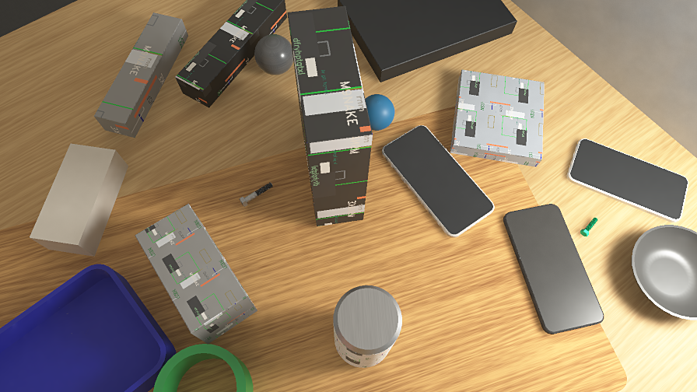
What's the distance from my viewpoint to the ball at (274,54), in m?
0.702 m
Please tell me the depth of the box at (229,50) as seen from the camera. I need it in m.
0.718 m
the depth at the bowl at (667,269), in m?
0.631 m
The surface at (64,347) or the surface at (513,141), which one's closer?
The surface at (64,347)
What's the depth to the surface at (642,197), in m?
0.667 m
